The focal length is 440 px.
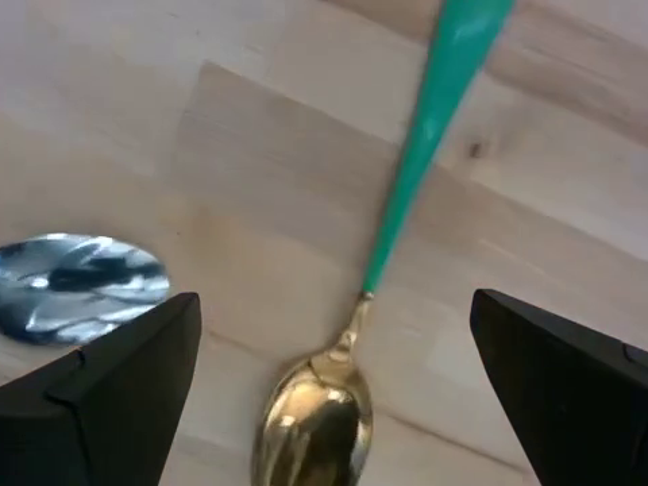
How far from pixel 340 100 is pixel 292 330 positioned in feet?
0.27

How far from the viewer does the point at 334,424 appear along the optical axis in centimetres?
15.2

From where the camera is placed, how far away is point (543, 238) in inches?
6.24

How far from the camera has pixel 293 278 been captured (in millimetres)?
159

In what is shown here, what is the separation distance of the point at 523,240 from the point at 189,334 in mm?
120

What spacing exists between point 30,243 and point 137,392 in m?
0.10

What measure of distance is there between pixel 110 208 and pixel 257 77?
68 millimetres

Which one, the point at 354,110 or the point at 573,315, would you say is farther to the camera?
the point at 573,315

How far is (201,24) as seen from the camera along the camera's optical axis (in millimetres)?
136

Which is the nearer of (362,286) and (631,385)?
(631,385)

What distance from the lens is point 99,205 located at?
0.487 ft

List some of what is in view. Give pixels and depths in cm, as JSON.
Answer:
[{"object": "green handle", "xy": [417, 146], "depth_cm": 14.8}]

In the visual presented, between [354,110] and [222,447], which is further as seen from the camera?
[222,447]

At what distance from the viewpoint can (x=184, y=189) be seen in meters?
0.15

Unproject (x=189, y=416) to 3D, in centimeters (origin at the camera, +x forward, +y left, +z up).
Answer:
(17.1, 5.3, -6.9)

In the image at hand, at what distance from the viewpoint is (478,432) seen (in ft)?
0.59

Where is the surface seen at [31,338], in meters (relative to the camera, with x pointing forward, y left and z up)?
(0.151, 0.104, -0.034)

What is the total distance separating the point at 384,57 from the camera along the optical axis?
0.14 meters
